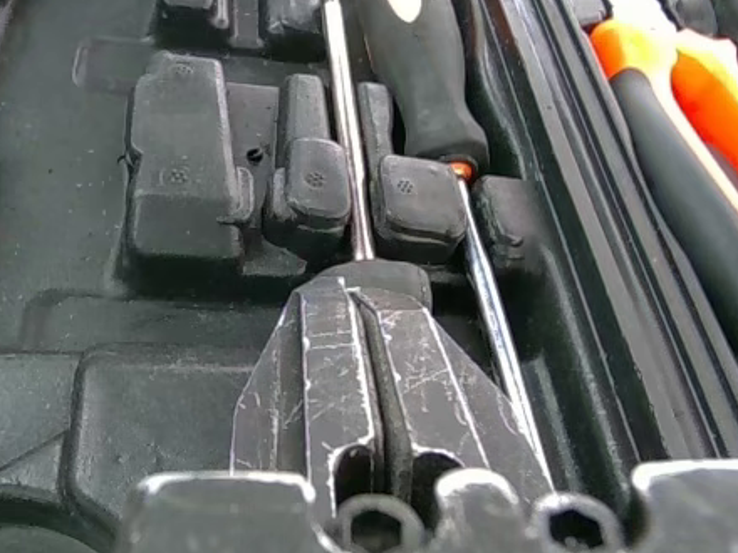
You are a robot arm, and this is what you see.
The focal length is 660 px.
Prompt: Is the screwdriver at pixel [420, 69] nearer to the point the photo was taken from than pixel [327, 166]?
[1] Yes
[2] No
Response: 2

